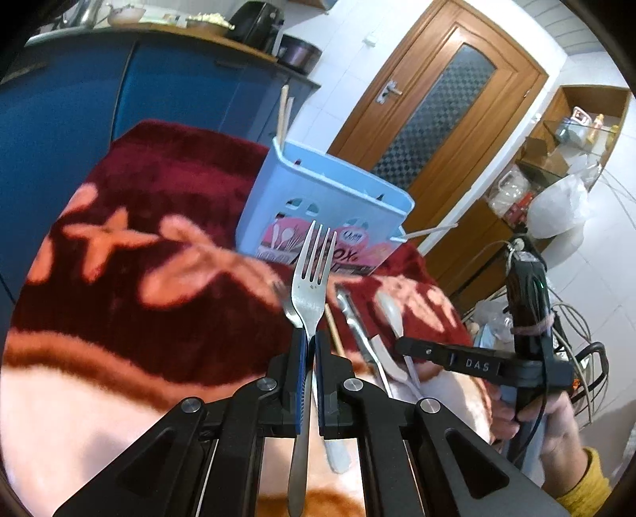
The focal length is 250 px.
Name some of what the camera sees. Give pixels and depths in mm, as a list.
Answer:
- light blue utensil box (322,207): 211 mm
- wooden door (445,111): 1071 mm
- steel fork (309,298): 127 mm

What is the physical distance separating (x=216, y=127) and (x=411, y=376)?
3.091ft

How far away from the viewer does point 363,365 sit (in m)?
0.213

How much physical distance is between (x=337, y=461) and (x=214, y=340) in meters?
0.127

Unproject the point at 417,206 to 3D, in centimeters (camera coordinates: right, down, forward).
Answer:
(68.6, -43.1, 145.6)

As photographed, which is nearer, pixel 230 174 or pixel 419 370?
pixel 419 370

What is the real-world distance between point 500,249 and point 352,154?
3.696 feet

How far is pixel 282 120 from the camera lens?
189 mm

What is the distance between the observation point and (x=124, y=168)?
219 millimetres

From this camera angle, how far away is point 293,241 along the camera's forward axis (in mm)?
236

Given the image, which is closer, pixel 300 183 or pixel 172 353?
pixel 172 353

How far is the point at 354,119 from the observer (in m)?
1.265

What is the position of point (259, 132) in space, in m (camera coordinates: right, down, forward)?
(-0.269, -0.706, 1.078)

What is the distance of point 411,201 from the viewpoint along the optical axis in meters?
0.294

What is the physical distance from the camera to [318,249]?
0.164 metres

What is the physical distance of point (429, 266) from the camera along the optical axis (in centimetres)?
138.2

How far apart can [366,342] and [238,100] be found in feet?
3.040

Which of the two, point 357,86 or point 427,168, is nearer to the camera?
point 357,86
